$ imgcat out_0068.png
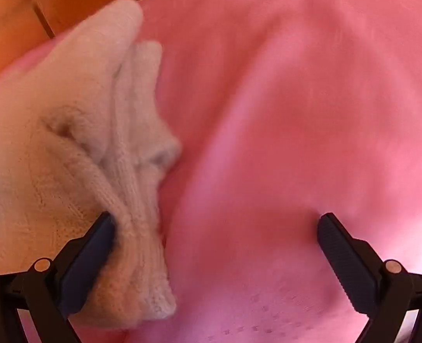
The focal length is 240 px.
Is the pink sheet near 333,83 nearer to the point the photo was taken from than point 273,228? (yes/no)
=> No.
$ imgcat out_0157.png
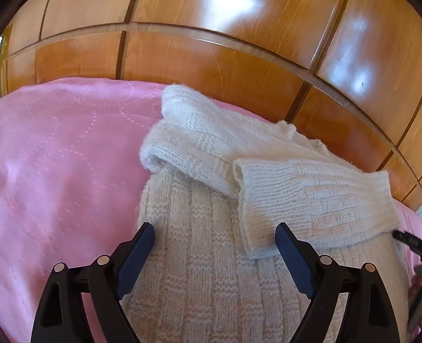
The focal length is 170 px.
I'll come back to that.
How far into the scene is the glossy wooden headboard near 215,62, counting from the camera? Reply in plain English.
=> The depth of the glossy wooden headboard near 215,62 is 288 mm.
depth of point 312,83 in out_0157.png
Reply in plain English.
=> Along the camera's viewing axis, point 312,83 in out_0157.png is 280 mm out.
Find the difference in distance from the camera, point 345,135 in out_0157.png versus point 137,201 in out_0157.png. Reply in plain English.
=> The camera's distance to point 345,135 in out_0157.png is greater than its distance to point 137,201 in out_0157.png by 212 mm.
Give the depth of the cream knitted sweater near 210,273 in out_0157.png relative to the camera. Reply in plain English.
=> Looking through the camera, the cream knitted sweater near 210,273 in out_0157.png is about 93 mm away.
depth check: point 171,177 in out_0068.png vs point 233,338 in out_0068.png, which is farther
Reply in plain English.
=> Measured from the camera, the farther of point 171,177 in out_0068.png and point 233,338 in out_0068.png is point 171,177 in out_0068.png.
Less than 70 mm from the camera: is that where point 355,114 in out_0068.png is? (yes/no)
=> No.
